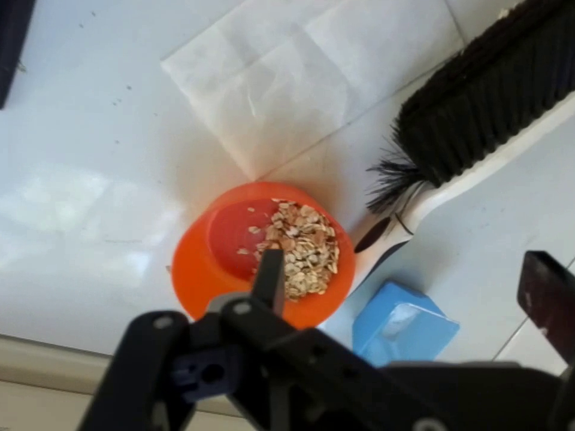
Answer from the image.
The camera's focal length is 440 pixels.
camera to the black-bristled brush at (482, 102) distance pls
25.0cm.
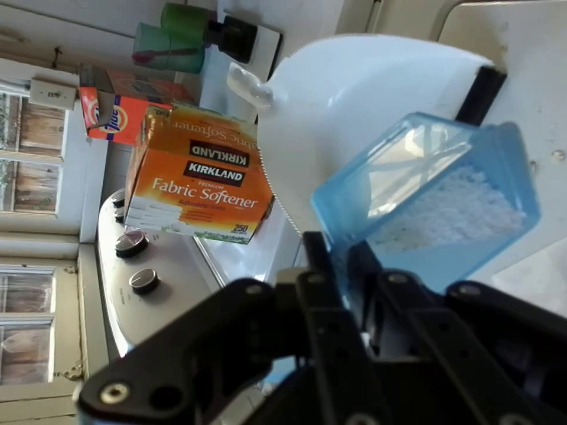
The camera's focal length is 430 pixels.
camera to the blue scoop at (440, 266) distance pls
17.1cm.
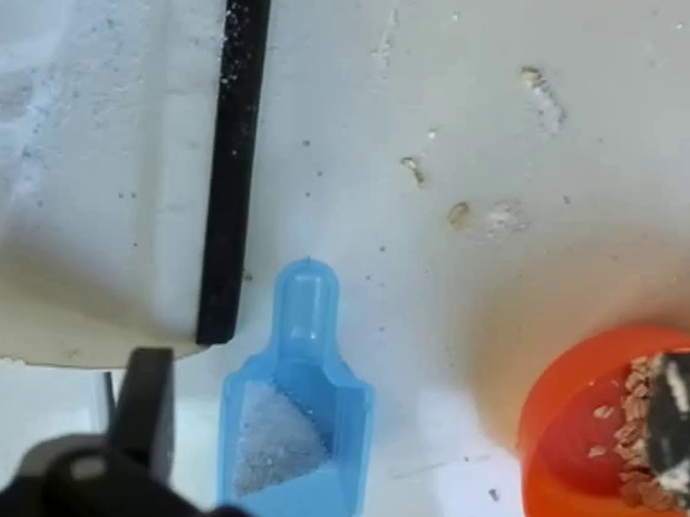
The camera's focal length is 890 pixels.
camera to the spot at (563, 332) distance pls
40.3cm.
